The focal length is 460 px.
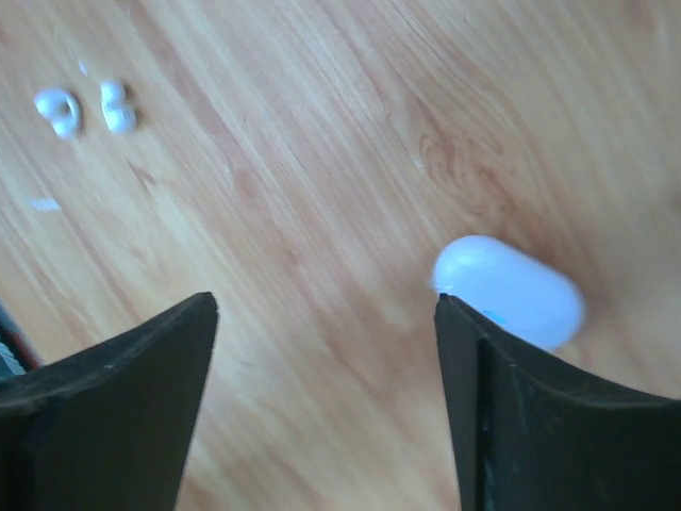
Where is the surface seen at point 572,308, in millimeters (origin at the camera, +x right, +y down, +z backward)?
(99, 22, -194)

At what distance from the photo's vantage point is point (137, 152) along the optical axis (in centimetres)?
28.0

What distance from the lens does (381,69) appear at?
8.45 inches

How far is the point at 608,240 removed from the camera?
0.661 feet

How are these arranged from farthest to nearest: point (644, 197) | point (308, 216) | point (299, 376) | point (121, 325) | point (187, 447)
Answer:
point (121, 325) > point (299, 376) > point (308, 216) > point (644, 197) > point (187, 447)

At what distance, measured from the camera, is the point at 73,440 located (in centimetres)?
7.4

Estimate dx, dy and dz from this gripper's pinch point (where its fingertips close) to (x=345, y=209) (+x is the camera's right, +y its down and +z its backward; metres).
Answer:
(0.009, -0.042, -0.092)

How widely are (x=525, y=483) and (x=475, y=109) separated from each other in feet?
0.553

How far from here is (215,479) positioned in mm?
343

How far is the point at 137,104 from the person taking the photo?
0.885 feet

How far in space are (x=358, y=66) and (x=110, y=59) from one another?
0.509ft

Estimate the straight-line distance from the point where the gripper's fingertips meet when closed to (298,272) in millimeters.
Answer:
116

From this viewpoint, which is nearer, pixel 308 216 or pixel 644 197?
pixel 644 197

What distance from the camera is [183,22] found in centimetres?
24.3

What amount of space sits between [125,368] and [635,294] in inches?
8.22

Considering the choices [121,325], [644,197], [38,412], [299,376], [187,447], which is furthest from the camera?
[121,325]

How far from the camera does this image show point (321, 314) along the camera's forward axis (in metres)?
0.266

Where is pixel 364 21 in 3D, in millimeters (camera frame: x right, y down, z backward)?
(11, -109, -211)

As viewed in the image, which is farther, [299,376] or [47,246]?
[47,246]

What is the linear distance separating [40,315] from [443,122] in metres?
0.341

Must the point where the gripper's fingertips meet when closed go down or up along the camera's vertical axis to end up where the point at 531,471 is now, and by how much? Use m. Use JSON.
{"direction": "down", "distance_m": 0.017}

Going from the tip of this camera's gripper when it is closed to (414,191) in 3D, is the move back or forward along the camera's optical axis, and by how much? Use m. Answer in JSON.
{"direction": "forward", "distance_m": 0.077}

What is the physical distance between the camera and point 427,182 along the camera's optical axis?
22.2 centimetres

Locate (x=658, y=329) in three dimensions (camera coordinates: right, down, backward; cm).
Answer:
(14.3, 3.3, -20.5)

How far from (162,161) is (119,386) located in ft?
0.703

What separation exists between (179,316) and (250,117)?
0.153 meters

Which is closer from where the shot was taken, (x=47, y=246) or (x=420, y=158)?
(x=420, y=158)
